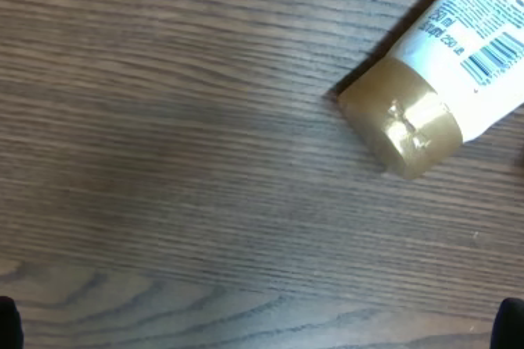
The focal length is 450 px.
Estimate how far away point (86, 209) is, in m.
0.228
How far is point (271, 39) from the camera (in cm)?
21.2
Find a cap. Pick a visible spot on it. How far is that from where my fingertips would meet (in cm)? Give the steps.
Where the fingertips would meet: pixel (244, 324), depth ≈ 9.5 cm
Cap: pixel (400, 116), depth ≈ 16.9 cm
Ahead = object depth − fingertip depth = 16.9 − 9.5 = 7.4 cm
Right of the fingertips ≈ 5.8 cm
Down from the fingertips ≈ -5.2 cm
Total distance = √(ahead² + right² + down²) = √(7.4² + 5.8² + (-5.2)²) = 10.7 cm
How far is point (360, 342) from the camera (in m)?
0.235
